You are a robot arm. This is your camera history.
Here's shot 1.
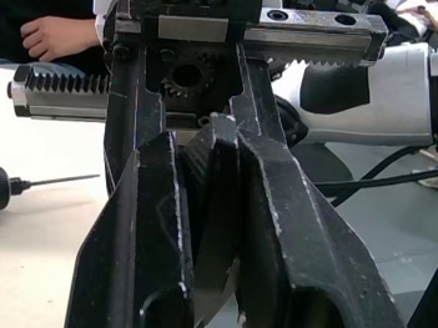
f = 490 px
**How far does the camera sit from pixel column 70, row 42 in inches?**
33.5 inches.

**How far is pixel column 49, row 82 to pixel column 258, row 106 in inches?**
2.6 inches.

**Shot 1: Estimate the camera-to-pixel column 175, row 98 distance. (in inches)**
5.4 inches.

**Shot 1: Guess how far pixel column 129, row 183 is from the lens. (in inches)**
2.8 inches.

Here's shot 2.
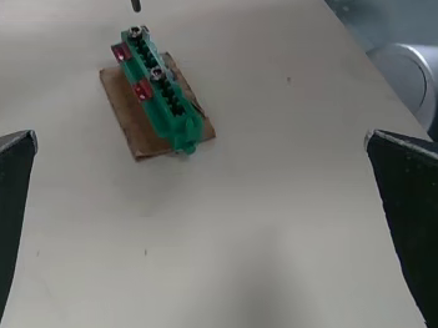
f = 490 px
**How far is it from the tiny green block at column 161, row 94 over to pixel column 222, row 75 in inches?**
1.3 inches.

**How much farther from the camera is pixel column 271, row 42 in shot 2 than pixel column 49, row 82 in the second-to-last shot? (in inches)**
1.9 inches.

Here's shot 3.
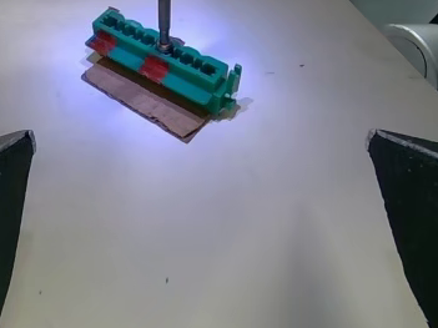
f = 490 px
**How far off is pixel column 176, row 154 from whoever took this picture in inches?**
5.4 inches.

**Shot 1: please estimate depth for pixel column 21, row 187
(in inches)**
15.7 inches.

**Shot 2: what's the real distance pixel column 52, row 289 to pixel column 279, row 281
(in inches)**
2.4 inches.

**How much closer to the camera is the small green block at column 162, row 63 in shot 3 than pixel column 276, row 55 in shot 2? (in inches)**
1.8 inches.

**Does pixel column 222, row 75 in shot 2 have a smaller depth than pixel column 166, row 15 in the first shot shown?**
No.

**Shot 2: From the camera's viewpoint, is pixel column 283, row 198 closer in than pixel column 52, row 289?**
No.

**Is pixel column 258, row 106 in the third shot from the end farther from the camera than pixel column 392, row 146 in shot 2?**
Yes.

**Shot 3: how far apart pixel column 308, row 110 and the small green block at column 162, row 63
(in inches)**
1.8 inches.

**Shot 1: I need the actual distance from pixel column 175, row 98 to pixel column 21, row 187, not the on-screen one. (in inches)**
12.1 inches.

